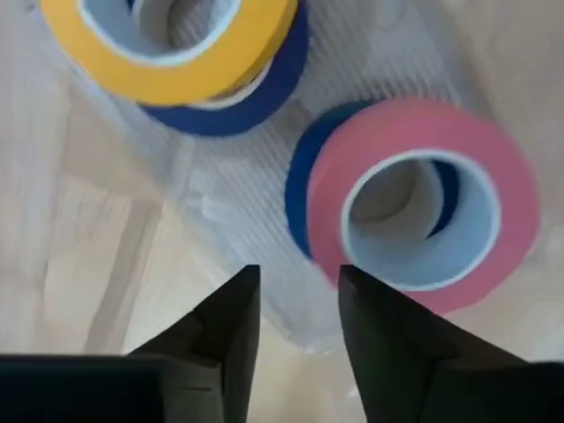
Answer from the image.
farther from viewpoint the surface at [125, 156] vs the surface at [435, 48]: surface at [125, 156]
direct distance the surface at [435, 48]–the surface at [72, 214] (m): 0.167
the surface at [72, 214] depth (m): 0.172
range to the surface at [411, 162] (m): 0.148
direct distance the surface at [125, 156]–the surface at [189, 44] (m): 0.055
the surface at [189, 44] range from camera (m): 0.139
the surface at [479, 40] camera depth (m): 0.135
